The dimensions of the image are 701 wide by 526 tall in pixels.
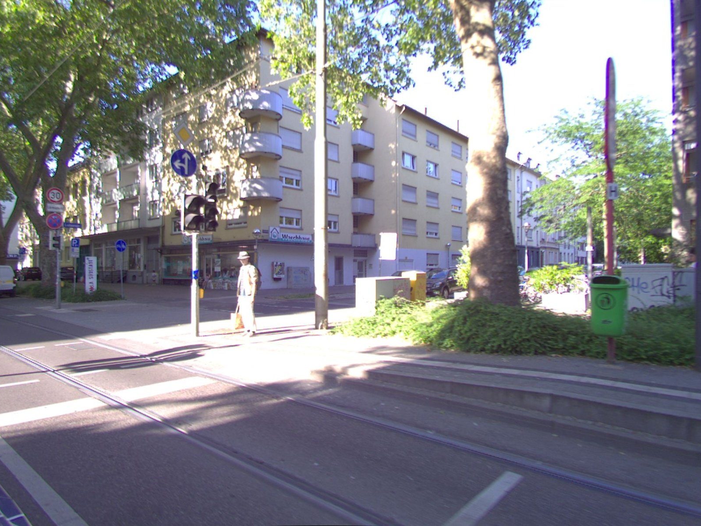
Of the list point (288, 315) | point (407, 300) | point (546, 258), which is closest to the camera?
point (407, 300)

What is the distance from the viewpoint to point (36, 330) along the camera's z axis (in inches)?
427

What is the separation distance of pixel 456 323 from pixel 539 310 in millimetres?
1235

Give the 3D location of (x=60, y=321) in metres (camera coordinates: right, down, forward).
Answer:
(-8.91, 1.74, 12.96)

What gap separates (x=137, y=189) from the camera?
1481 inches

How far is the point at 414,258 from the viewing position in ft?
124

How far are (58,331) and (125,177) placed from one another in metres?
34.9

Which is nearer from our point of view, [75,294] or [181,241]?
[75,294]

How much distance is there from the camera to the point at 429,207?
40.0 meters

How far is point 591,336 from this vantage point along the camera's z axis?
6.33m

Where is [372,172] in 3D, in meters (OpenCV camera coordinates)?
(1.80, -7.39, 36.84)

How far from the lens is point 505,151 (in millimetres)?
7536

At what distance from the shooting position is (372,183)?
37.0m

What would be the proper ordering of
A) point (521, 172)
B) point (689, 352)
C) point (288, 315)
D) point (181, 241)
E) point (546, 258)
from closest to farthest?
point (689, 352) → point (288, 315) → point (181, 241) → point (521, 172) → point (546, 258)

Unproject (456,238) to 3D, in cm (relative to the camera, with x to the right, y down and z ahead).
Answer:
(1056, -243, 4435)

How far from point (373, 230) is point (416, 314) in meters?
28.6

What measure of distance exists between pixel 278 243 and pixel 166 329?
17.8 m

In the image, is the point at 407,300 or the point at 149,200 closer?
the point at 407,300

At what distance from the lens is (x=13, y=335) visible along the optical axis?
9967mm

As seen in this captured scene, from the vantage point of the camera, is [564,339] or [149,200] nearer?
[564,339]

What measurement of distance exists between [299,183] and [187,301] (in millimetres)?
13421

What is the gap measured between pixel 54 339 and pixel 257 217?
19.2 metres

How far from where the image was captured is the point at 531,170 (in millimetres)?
60718
